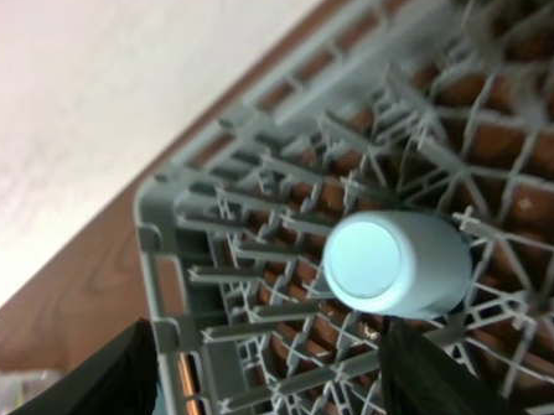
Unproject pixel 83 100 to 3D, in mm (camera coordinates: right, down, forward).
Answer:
(-214, -118, 433)

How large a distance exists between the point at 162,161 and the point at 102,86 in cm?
14.8

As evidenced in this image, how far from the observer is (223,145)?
14.53 inches

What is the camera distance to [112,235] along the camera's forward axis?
23.85 inches

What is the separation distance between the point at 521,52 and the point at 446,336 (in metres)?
0.204

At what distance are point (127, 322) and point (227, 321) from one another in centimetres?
21.3

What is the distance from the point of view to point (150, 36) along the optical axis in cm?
38.9

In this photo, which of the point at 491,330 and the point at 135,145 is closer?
the point at 491,330

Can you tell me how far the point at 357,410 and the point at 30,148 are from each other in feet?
1.488

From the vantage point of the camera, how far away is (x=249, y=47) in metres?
0.446

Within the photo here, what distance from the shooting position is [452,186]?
0.297 metres

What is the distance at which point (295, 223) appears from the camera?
344 mm

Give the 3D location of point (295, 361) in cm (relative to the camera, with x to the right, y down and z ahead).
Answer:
(1.6, 13.8, 36.2)

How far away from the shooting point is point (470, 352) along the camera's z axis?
276 mm

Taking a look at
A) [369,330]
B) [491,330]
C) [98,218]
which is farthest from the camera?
[98,218]

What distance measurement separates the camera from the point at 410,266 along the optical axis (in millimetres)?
219

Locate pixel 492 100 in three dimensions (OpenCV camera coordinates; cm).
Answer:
(15.4, -7.6, 29.3)

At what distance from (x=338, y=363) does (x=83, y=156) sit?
15.95 inches

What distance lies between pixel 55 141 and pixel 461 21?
17.47 inches

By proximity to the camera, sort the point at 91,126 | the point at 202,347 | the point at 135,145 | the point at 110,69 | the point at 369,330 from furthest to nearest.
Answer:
the point at 135,145, the point at 91,126, the point at 110,69, the point at 202,347, the point at 369,330

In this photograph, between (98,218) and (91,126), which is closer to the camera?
(91,126)

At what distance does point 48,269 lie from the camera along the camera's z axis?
0.727 meters

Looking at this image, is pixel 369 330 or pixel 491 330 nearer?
pixel 491 330
